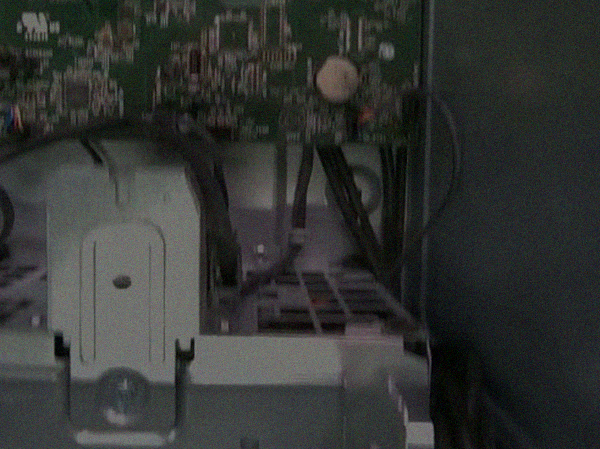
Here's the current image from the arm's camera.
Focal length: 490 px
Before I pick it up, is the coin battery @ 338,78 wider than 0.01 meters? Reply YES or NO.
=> YES
